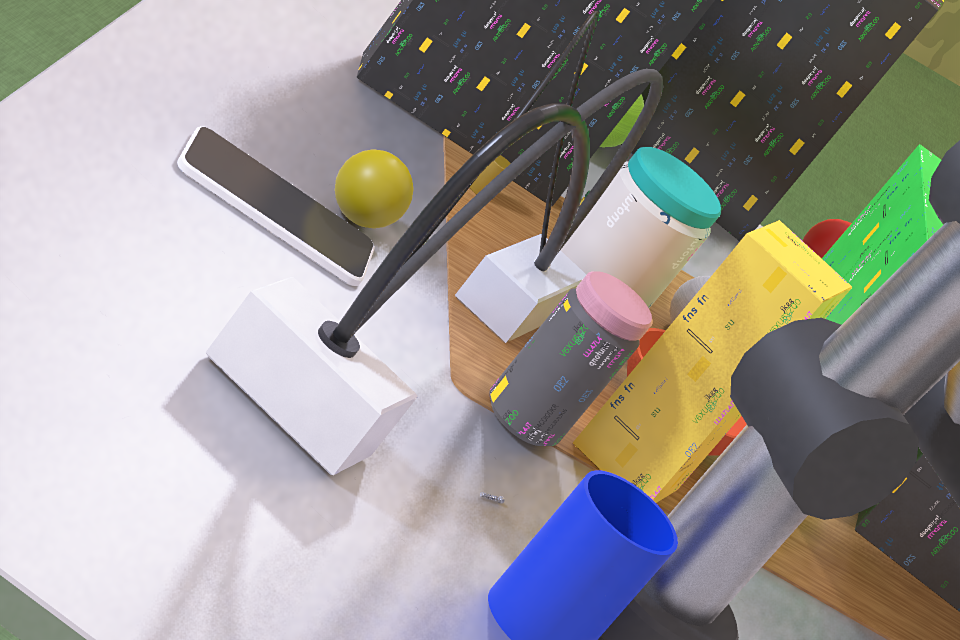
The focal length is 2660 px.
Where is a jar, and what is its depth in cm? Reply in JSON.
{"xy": [646, 223], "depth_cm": 197.7}
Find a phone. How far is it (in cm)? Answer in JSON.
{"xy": [276, 205], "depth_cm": 184.9}
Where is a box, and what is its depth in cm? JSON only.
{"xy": [702, 360], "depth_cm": 180.7}
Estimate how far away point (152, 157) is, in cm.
181.0
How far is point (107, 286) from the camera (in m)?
1.64
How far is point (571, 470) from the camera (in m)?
1.83
